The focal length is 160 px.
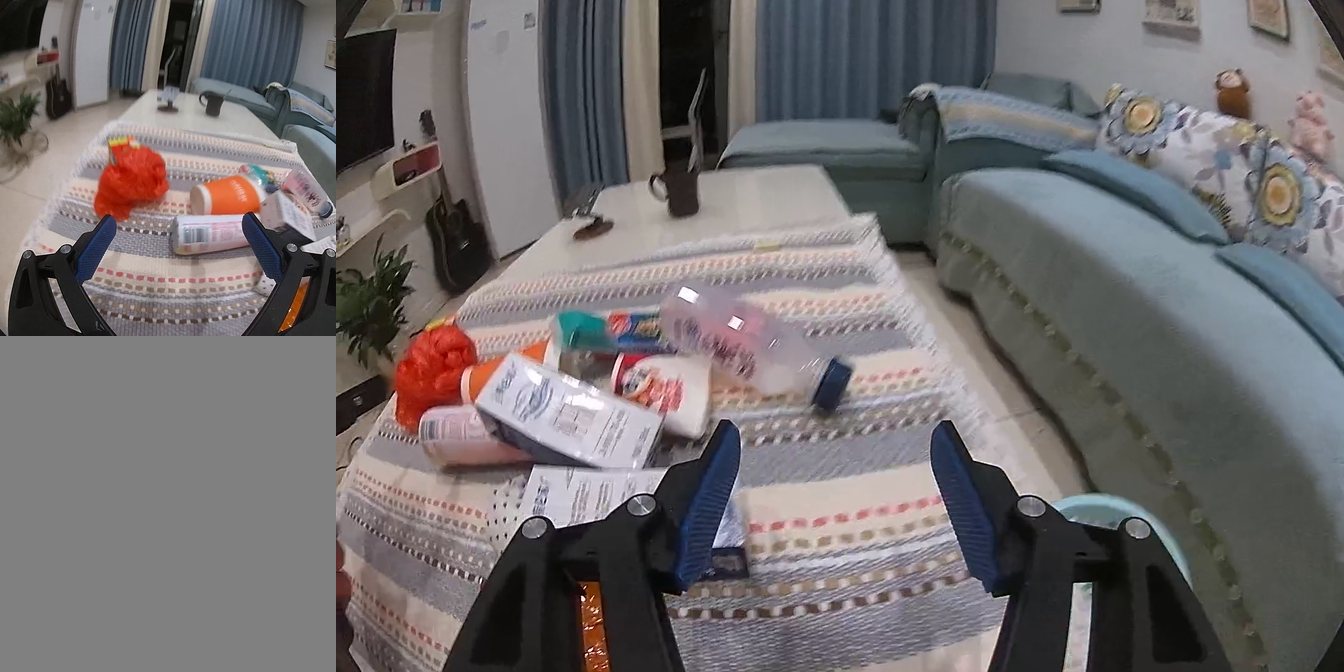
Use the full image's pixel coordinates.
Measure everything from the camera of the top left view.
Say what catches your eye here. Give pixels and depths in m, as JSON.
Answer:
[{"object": "crumpled red bag", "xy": [131, 184], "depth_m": 0.207}, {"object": "pink-and-white tube", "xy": [210, 234], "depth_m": 0.164}, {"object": "orange cup", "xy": [228, 195], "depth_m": 0.215}]

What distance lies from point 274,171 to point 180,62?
9.920 feet

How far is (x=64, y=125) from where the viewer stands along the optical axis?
1.376 meters

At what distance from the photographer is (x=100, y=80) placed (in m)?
1.618

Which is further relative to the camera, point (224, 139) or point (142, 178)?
point (224, 139)

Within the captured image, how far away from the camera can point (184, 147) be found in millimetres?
401

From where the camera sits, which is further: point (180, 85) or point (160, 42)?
point (180, 85)

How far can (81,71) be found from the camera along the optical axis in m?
1.395

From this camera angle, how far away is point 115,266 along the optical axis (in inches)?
6.39

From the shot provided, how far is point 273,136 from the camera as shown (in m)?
0.601

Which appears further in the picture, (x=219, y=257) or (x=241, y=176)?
(x=241, y=176)

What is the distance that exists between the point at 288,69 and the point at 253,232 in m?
2.801

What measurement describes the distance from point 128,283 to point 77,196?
0.538 ft

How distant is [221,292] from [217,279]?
20mm

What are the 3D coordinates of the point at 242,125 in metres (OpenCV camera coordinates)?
(0.328, -0.191, 0.631)

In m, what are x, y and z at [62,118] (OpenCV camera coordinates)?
(-1.245, -0.572, 1.501)

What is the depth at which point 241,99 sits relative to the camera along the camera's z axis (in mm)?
1083

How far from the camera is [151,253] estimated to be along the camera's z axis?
18.3 cm
